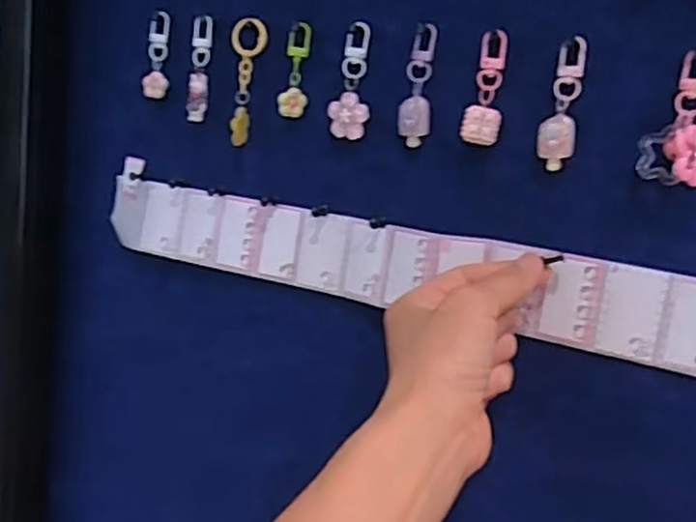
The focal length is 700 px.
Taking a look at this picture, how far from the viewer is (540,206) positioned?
38.9cm

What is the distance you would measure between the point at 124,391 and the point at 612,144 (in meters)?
0.395

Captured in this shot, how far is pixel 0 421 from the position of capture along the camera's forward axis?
554 millimetres

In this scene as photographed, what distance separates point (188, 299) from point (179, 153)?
10.5 cm

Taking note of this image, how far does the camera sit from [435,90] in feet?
1.330

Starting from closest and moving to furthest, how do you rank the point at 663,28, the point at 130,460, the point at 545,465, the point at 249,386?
the point at 663,28
the point at 545,465
the point at 249,386
the point at 130,460

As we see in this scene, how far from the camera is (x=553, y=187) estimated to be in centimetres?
38.4

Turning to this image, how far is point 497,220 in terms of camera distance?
1.317ft

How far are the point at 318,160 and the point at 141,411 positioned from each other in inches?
9.61

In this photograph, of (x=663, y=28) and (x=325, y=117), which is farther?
(x=325, y=117)

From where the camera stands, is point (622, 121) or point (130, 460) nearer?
point (622, 121)

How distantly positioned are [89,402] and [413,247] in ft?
1.021

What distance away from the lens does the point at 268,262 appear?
47.1cm

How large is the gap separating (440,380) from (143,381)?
29.6 cm

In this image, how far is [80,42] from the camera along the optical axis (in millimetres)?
531

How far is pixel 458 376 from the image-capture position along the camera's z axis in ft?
1.057

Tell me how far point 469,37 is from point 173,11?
0.695 ft

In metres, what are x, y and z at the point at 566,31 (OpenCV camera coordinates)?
(0.114, -0.120, 0.364)

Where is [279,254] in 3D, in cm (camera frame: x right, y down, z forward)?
(-4.6, -0.4, 46.8)

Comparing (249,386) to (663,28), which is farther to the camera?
(249,386)

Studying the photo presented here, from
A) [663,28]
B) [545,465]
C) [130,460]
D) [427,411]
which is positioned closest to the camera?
[427,411]

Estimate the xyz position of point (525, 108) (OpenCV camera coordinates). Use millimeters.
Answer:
(97, -83, 382)

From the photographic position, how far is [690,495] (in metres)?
0.374
